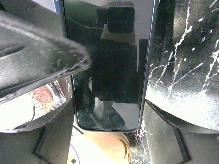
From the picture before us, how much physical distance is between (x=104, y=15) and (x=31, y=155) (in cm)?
10.1

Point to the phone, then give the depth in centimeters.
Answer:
(109,68), 12.0 centimeters

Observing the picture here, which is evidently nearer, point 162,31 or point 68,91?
point 162,31

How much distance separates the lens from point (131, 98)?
133mm

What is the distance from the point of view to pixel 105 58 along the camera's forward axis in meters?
0.12

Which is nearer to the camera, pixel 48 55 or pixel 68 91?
pixel 48 55

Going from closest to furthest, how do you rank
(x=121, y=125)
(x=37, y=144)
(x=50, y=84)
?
1. (x=37, y=144)
2. (x=121, y=125)
3. (x=50, y=84)

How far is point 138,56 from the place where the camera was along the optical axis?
0.12 meters

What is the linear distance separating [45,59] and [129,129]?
0.12 metres

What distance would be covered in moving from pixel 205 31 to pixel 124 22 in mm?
63

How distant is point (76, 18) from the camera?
10.4 cm

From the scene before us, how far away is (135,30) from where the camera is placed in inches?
4.22

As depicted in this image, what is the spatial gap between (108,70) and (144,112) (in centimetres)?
5.4

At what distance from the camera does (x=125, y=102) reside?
0.14m

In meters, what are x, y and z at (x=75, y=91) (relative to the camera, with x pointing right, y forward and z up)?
(-0.035, 0.131, -0.008)

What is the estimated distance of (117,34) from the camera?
0.11 metres

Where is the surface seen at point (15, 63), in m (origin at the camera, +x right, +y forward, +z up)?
(-0.051, 0.071, 0.011)

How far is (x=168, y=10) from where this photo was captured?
0.11 metres
